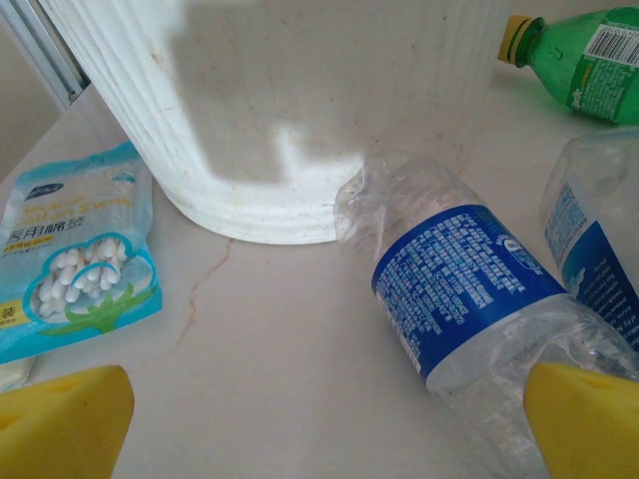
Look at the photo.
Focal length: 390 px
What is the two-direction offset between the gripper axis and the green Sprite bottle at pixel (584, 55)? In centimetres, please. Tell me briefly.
The gripper should go 15 cm right and 7 cm up.
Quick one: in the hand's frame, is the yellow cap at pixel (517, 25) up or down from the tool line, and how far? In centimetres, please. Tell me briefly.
Move the gripper 9 cm up.
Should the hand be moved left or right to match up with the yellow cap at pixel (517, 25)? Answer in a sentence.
To grasp the yellow cap at pixel (517, 25), the jaws have to slide right.
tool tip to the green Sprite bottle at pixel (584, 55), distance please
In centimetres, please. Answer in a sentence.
The green Sprite bottle at pixel (584, 55) sits 25 cm from the gripper's fingertips.
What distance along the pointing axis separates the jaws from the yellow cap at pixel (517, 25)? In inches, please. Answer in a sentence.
In the pointing direction, the distance still to close between the jaws and the yellow cap at pixel (517, 25) is 9 in.
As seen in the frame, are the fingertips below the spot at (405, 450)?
No.
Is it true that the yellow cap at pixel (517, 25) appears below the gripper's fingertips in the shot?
No.
